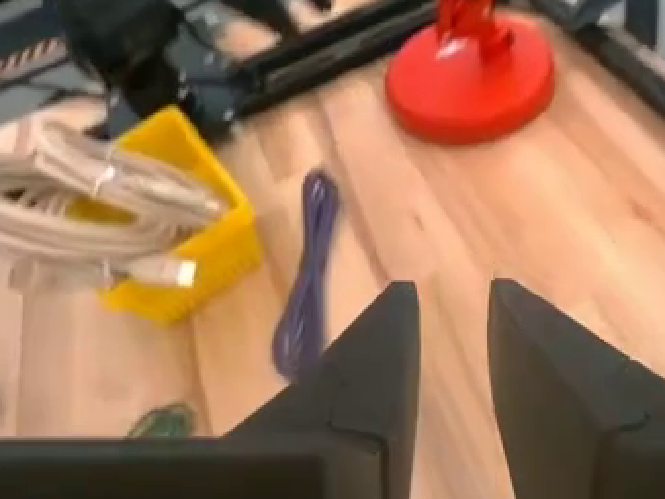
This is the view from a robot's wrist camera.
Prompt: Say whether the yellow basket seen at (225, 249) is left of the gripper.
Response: yep

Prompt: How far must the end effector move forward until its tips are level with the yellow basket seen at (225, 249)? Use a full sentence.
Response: Projected onto the approach axis, the distance from the fingertips to the yellow basket seen at (225, 249) comes to 12.3 in.

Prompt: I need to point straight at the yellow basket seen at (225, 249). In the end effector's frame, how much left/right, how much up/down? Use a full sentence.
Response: The in-plane displacement from the gripper axis to the yellow basket seen at (225, 249) amounts to 5.2 in left and 5.4 in down.

